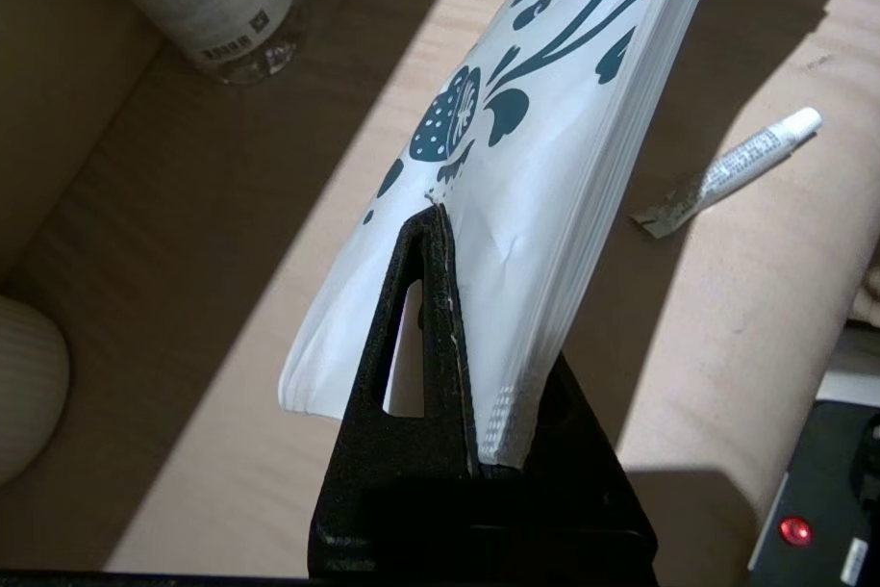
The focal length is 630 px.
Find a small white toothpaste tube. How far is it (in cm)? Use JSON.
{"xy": [766, 147], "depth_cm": 22.5}
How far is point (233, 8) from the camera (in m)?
0.280
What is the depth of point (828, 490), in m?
0.613
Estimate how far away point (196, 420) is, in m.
0.271
